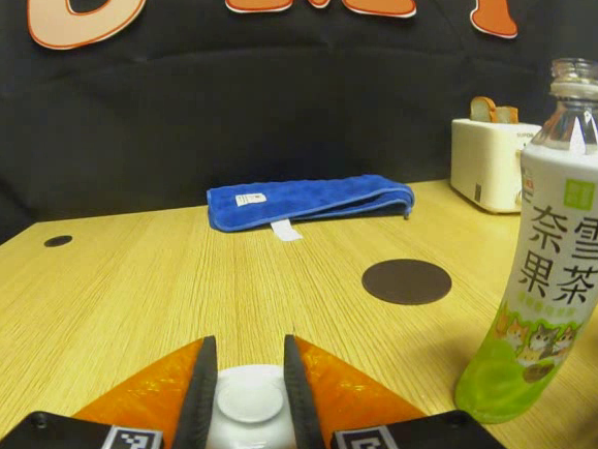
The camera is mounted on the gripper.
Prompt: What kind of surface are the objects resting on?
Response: A light wood-grain tabletop

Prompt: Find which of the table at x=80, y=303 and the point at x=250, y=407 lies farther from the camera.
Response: The table

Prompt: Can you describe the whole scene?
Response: A gripper with orange and black fingers is around a white rounded object at the near side of a light wooden table. A folded blue cloth, a dark round disc, a bottle with a white and green label, and a small white toaster with bread in it are also on the table. Behind them hangs a black cloth with parts of orange letters showing at the top.

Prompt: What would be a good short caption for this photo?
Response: A robot gripper reaches over a wooden table with household items on it.

